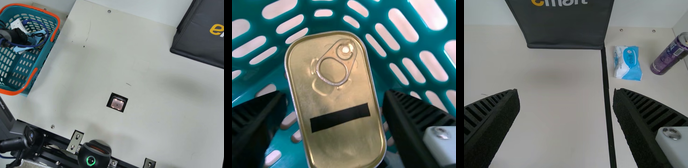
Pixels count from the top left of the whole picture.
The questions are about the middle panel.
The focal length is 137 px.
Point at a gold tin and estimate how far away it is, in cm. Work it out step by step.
Pixel: (336, 139)
Opposite edges: (295, 111), (376, 94)
Size in pixels = √((376 - 295)² + (111 - 94)²) = 83 px
Physical size ≈ 5.8 cm
Distance = focal length × physical size / size in pixels = 137 × 5.8 / 83 = 9.6 cm
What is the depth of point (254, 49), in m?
0.09
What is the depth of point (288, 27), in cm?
9.7
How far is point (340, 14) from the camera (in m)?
0.11
